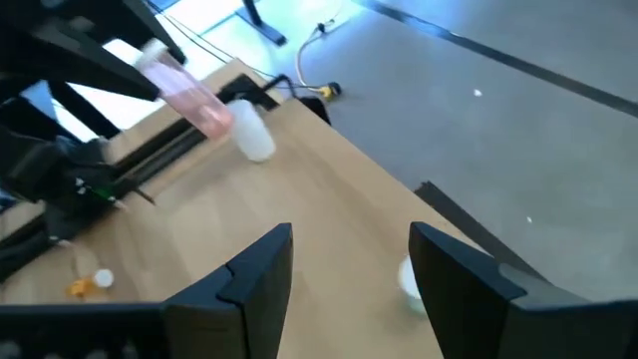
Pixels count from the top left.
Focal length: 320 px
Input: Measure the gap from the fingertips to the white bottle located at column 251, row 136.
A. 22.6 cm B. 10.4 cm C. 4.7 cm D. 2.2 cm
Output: A.
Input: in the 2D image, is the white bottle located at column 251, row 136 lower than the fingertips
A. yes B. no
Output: B.
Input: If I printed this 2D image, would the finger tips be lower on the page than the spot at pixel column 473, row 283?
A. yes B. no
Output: B.
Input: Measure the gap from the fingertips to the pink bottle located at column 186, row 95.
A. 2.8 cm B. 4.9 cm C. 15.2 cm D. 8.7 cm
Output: C.
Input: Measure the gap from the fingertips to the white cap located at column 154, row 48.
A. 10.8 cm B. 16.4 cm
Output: B.
